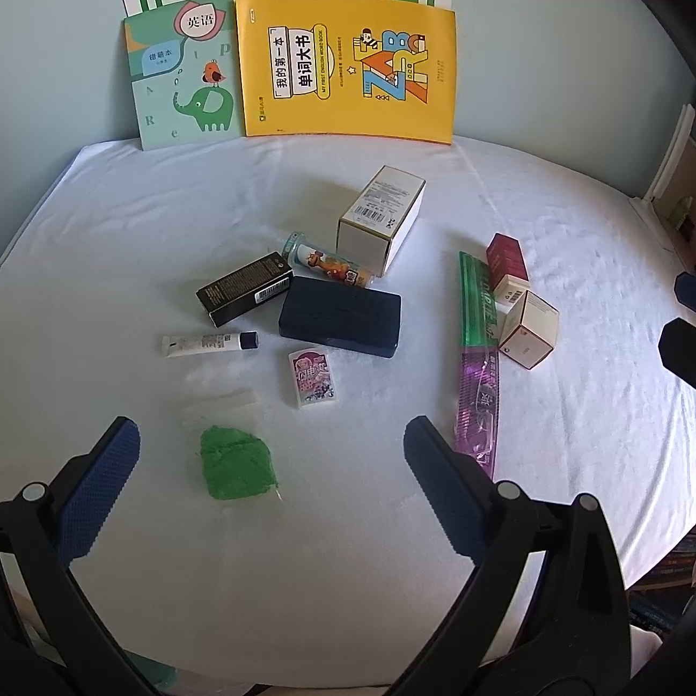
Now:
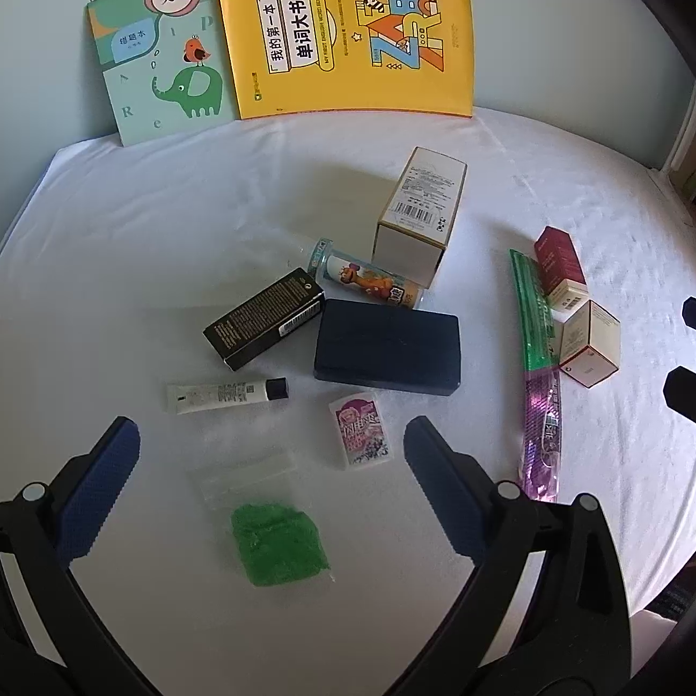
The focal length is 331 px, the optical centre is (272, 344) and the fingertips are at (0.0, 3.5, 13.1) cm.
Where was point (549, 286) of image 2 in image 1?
[494, 283]
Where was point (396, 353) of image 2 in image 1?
[345, 319]
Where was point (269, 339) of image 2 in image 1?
[247, 302]
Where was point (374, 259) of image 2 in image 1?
[337, 250]
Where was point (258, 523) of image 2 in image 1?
[222, 443]
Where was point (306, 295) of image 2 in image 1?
[278, 271]
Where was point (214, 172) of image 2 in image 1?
[219, 179]
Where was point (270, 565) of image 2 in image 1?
[228, 479]
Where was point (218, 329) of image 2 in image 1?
[207, 291]
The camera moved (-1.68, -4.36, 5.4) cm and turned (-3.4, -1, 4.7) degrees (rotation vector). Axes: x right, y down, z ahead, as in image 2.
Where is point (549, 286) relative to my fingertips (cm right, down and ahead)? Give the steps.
In image 1: (494, 283)
Lens distortion: too large to triangulate
Estimated depth ≈ 19.7 cm
Right of the camera ≈ 22.7 cm
Down from the camera ≈ -4.7 cm
From the fingertips = (right, down, depth) - fingertips = (22.7, -4.7, 19.7) - (0.0, 3.5, 13.1) = (22.7, -8.2, 6.6) cm
Between the fingers? no
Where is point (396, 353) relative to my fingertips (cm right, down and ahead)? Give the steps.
In image 1: (345, 319)
Lens distortion: small
Without the rotation = (345, 319) rotated by (3.4, 1, -4.7) degrees = (348, 293)
Parallax in y = 293 - 353 = -60 px
Pixels from centre = 293 - 344 = -51 px
Depth = (focal length * move down - pixels from centre * move ahead) / parallax = (331 * (-4.36) - (-51) * 5.4) / (-60) = (-1443.16 - (-275.4)) / (-60) = -1167.76 / (-60) = 19.5 cm
Right of the camera ≈ 7.7 cm
Down from the camera ≈ 0.6 cm
From the fingertips = (right, down, depth) - fingertips = (7.7, 0.6, 19.5) - (0.0, 3.5, 13.1) = (7.7, -2.9, 6.4) cm
Between the fingers? no
